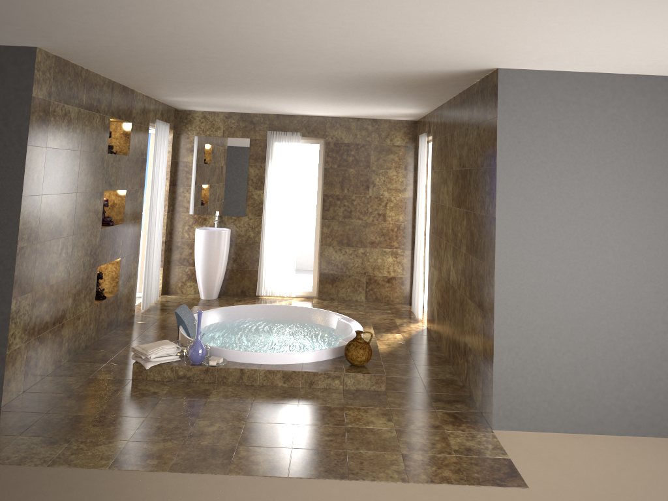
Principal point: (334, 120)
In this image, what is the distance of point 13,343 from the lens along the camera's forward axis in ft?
12.9

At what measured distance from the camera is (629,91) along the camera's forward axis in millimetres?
4069

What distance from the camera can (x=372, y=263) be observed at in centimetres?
769

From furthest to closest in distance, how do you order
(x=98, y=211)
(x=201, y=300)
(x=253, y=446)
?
(x=201, y=300), (x=98, y=211), (x=253, y=446)

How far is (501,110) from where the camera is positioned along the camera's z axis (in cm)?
405

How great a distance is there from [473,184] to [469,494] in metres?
2.23

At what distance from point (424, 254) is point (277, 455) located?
4.43m

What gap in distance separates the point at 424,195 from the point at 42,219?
4223 millimetres

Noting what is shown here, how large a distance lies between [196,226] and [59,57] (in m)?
3.85

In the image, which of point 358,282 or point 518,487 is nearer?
point 518,487

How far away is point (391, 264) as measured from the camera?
769cm

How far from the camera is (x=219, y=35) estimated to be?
3492 mm

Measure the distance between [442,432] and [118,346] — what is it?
3.11 m

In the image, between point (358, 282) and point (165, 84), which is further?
point (358, 282)

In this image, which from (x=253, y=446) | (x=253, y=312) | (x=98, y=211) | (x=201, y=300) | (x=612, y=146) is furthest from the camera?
(x=201, y=300)

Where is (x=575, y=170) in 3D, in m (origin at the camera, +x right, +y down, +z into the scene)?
(1.72, 0.35, 4.01)

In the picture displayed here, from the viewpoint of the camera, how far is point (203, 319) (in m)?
5.79

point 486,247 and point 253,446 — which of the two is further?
point 486,247

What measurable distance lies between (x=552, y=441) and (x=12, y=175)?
4100mm

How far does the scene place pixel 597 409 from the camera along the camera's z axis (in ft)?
12.6

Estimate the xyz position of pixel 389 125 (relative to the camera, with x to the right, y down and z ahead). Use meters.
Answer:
(0.77, 0.07, 7.88)

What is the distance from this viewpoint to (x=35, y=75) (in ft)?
13.4

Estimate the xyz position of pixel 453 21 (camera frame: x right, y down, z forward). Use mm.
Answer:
(626, -520, 2962)
